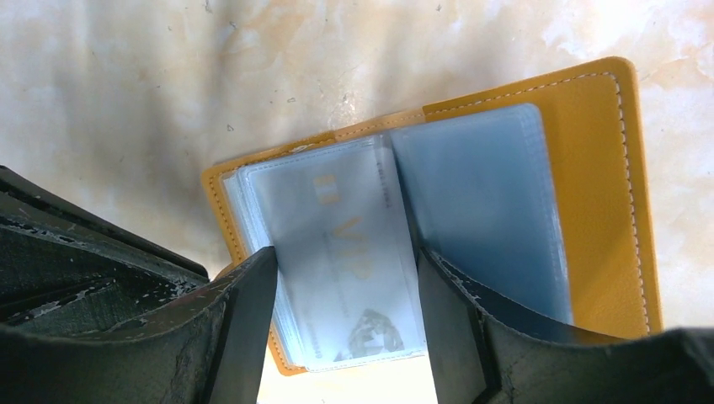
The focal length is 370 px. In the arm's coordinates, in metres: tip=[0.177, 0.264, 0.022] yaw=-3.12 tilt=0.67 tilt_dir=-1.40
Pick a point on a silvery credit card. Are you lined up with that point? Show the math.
Silvery credit card: at (318, 208)
Where the gripper would land if lowered straight down: (347, 254)
Gap right in the image ~ -0.011 m
Gap up in the image ~ 0.020 m
Image right, in the arm's axes = (cos(yaw), sin(yaw)) = (cos(-3.12), sin(-3.12)) = (-1.000, -0.022)
Image up, in the arm's axes = (-sin(yaw), cos(yaw)) = (0.022, -1.000)
Move = gap right * image right + gap up * image up = -0.011 * (-1.000, -0.022) + 0.020 * (0.022, -1.000) = (0.011, -0.020) m
Target = tip + move = (0.177, 0.264) + (0.011, -0.020) = (0.188, 0.244) m
Length of the move = sqrt(0.011**2 + (-0.020)**2) = 0.023 m
Lined up (within 0.02 m)? 0.023 >= 0.02, so no
